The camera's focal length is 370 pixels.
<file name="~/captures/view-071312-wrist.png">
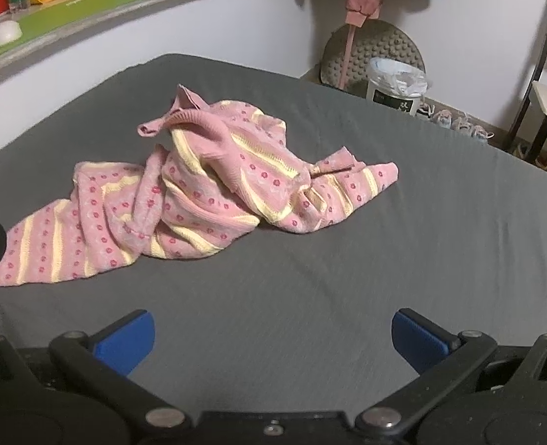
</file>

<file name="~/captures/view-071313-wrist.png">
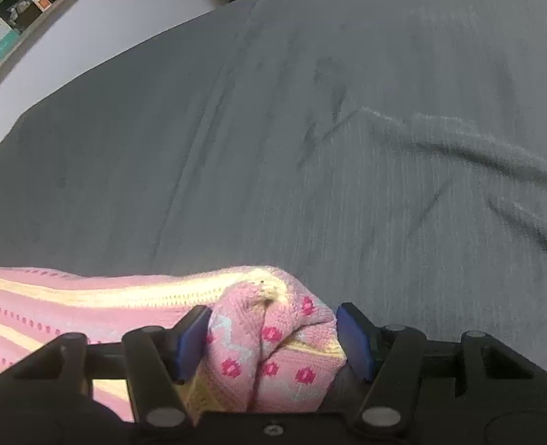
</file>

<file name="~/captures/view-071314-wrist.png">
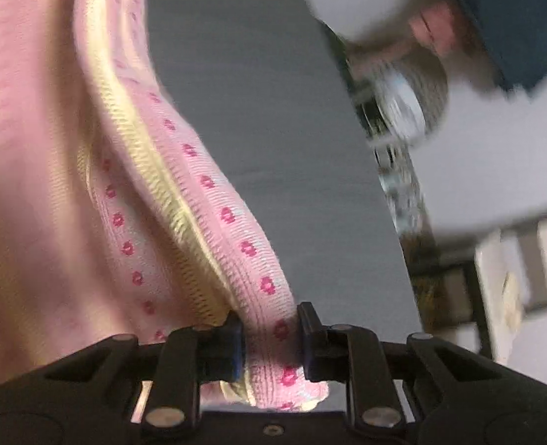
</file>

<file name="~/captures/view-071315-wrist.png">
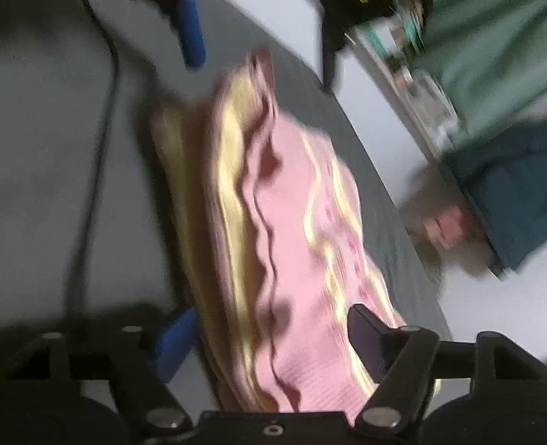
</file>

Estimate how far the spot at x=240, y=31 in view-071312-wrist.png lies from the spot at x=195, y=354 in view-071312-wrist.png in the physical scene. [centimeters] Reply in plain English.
The spot at x=195, y=354 in view-071312-wrist.png and the spot at x=240, y=31 in view-071312-wrist.png sit about 106.1 centimeters from each other.

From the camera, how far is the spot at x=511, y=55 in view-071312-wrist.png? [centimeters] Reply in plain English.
The z-distance from the camera to the spot at x=511, y=55 in view-071312-wrist.png is 128.6 centimeters.

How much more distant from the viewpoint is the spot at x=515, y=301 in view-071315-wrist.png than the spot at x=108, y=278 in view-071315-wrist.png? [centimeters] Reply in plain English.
Relative to the spot at x=108, y=278 in view-071315-wrist.png, the spot at x=515, y=301 in view-071315-wrist.png is further back by 127.7 centimeters.

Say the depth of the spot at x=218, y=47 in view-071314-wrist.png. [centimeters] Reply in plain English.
The camera depth at the spot at x=218, y=47 in view-071314-wrist.png is 36.7 centimeters.

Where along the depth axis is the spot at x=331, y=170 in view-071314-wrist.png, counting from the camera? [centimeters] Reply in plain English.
From the lens, the spot at x=331, y=170 in view-071314-wrist.png is about 43.4 centimeters away.

